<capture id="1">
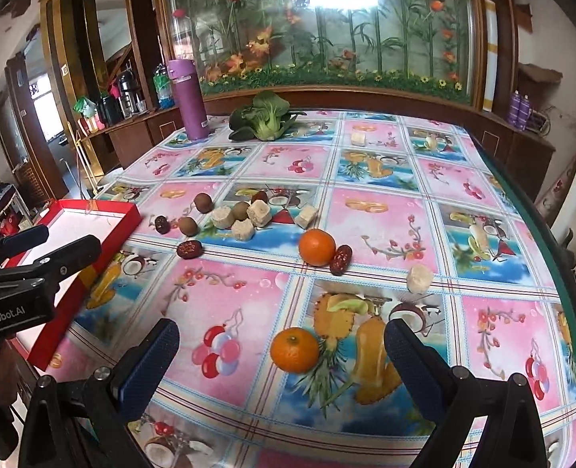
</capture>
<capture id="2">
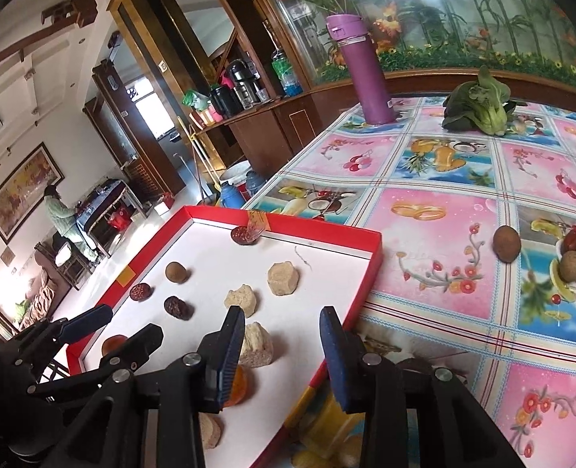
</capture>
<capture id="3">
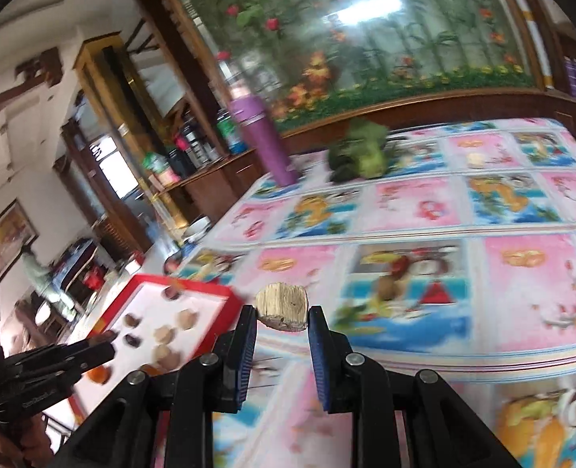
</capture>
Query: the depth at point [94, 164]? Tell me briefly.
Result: About 2669 mm from the camera.
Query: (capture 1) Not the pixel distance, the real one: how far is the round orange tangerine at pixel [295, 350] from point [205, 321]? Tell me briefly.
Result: Estimated: 88 mm.
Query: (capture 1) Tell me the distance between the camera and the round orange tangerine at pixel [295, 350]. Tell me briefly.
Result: Somewhere near 143 mm.
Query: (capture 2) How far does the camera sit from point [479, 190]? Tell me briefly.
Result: Close to 188 mm.
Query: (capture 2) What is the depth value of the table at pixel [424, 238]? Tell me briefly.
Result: Looks like 179 mm.
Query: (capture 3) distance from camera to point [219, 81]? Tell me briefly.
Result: Roughly 1270 mm from the viewpoint.
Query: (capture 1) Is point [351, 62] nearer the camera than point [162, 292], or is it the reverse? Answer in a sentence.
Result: Point [162, 292] is closest.
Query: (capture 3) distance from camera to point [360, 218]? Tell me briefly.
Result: 320 mm from the camera.
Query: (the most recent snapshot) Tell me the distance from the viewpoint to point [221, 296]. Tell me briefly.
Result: Looks like 289 mm.
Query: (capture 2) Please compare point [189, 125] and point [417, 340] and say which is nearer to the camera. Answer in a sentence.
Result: That would be point [417, 340].
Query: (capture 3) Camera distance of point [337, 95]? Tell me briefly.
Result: Roughly 1169 mm.
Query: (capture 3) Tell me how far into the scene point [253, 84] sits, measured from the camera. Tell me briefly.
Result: Close to 1285 mm.
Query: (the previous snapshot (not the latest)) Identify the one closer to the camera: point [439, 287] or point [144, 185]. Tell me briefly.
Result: Point [439, 287].
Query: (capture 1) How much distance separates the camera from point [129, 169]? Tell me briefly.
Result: Estimated at 452 mm.
